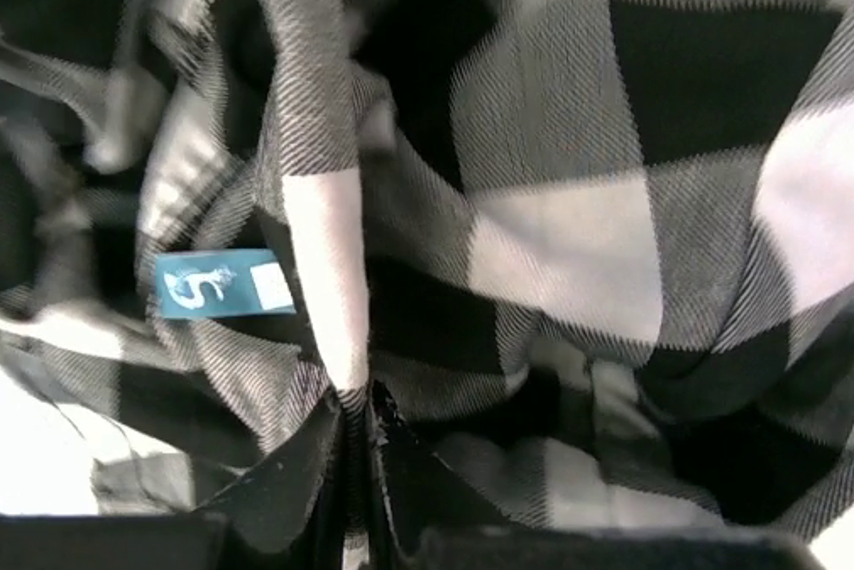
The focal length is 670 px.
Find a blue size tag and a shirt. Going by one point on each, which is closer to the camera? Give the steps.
Blue size tag: pixel (220, 285), depth: about 15.9 cm
Shirt: pixel (677, 144), depth: about 13.1 cm
Compare the depths: 13.1 < 15.9
Answer: shirt
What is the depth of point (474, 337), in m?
0.155
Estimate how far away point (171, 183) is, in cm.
16.8
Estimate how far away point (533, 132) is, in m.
0.145
